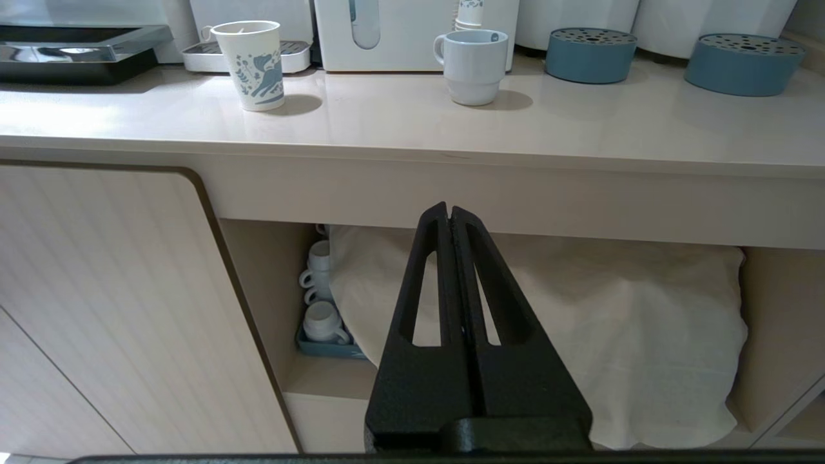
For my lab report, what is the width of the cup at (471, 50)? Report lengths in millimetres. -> The true width of the cup at (471, 50) is 73 millimetres.
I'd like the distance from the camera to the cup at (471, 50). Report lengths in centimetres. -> The camera is separated from the cup at (471, 50) by 47.7 centimetres.
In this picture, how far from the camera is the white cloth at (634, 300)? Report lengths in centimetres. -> The estimated depth of the white cloth at (634, 300) from the camera is 67.1 centimetres.
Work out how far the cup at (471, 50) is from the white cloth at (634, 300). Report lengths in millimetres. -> The real-world distance between the cup at (471, 50) and the white cloth at (634, 300) is approximately 470 millimetres.
